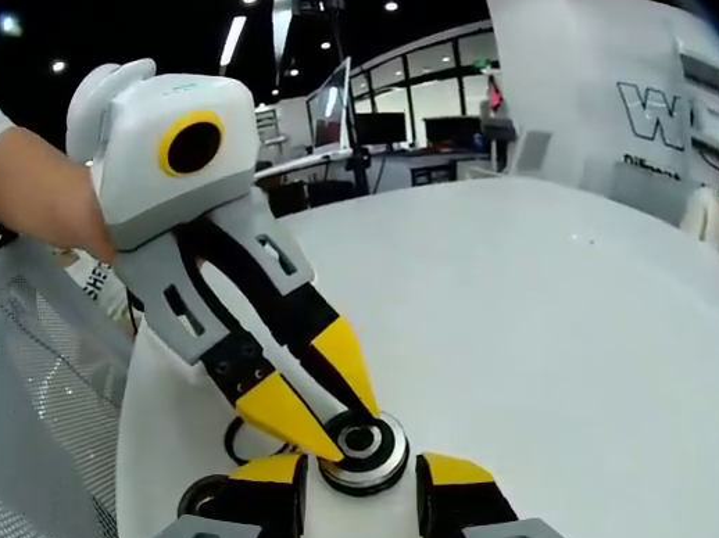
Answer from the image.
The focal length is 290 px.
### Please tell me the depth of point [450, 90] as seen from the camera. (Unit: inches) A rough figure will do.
102 in

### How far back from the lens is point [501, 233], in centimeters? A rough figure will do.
38 cm

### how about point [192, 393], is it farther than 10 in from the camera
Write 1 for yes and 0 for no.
0

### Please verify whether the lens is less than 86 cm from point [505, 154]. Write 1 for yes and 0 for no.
0

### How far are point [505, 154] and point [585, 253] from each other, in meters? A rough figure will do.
1.80 m

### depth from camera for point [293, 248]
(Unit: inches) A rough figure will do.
5 in

